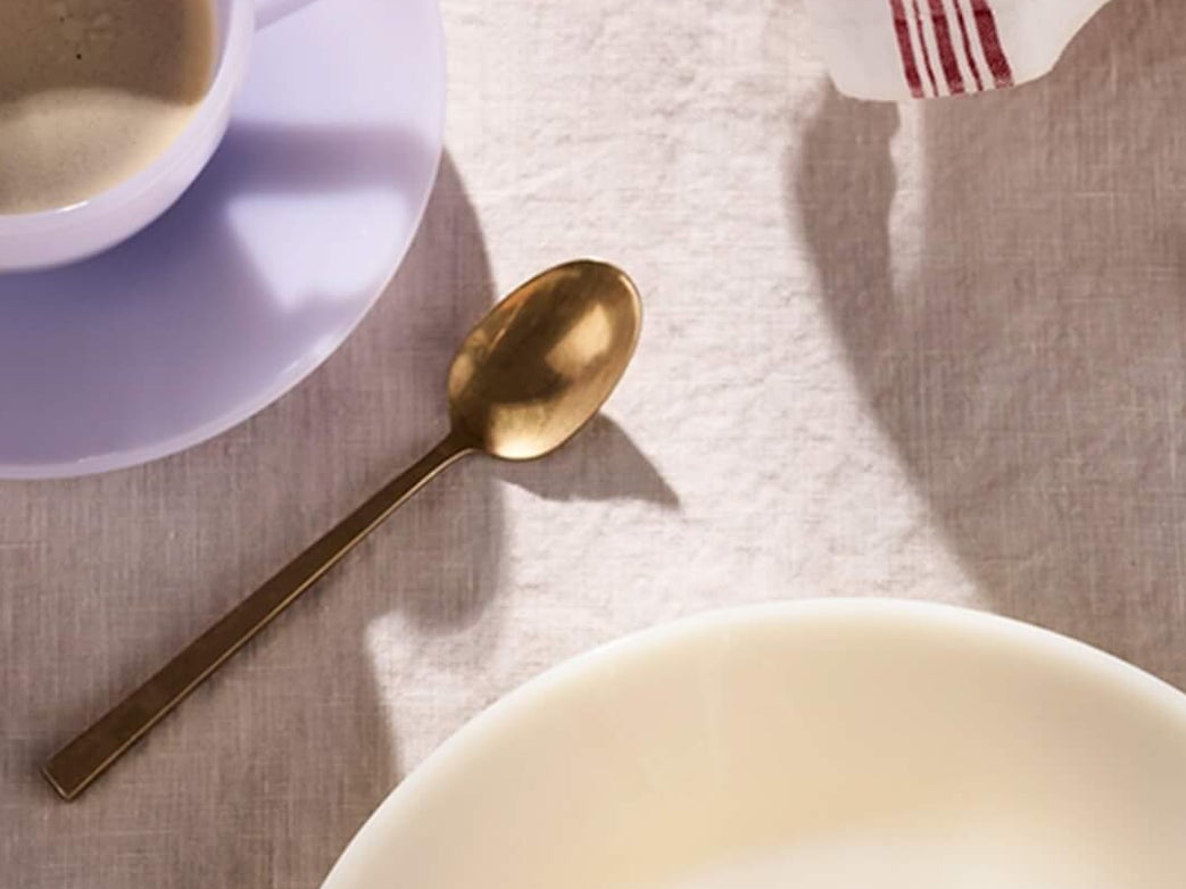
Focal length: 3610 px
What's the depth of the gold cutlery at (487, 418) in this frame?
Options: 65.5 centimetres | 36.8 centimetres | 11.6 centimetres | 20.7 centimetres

65.5 centimetres

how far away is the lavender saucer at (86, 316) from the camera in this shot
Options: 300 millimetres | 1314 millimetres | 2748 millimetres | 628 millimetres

628 millimetres

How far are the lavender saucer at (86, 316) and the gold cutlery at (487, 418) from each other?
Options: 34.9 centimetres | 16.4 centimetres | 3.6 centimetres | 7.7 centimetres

7.7 centimetres

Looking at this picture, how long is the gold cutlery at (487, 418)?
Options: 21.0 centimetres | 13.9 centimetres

13.9 centimetres

